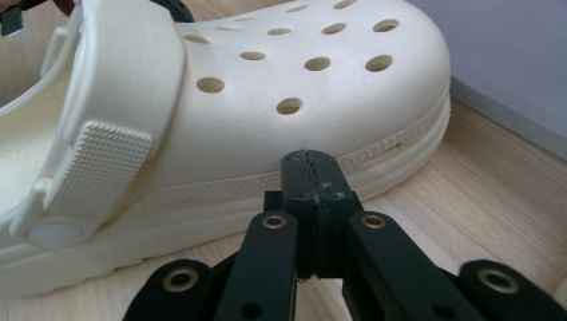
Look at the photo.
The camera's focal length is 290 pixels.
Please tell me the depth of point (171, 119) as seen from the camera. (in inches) Its depth is about 3.3 in.
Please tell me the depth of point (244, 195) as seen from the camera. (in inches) Its depth is about 4.3 in.
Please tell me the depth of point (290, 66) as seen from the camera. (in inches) Its depth is about 4.0 in.
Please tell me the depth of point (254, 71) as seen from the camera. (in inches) Its depth is about 3.9 in.
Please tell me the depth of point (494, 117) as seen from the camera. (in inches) Its depth is about 6.1 in.
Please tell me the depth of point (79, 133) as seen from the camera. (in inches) Its depth is about 2.9 in.
